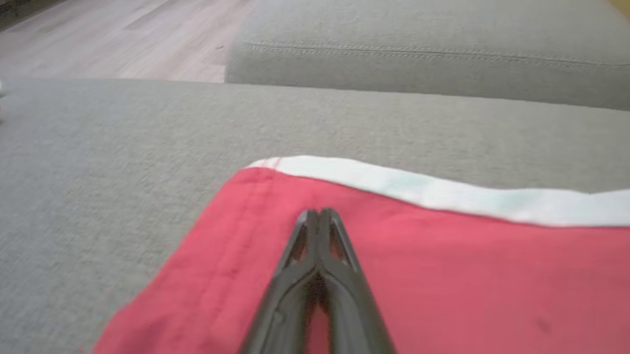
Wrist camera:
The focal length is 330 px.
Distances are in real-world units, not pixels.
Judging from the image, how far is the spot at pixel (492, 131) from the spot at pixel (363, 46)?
Around 25.3 cm.
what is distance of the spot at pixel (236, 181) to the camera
Around 15.7 cm.
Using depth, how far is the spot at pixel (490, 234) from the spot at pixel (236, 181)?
Around 11.5 cm.
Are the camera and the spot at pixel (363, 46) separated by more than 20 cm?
Yes.
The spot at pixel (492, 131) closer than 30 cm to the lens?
Yes.
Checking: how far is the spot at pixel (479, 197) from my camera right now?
Around 14.7 cm.
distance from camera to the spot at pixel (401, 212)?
Around 14.2 cm.
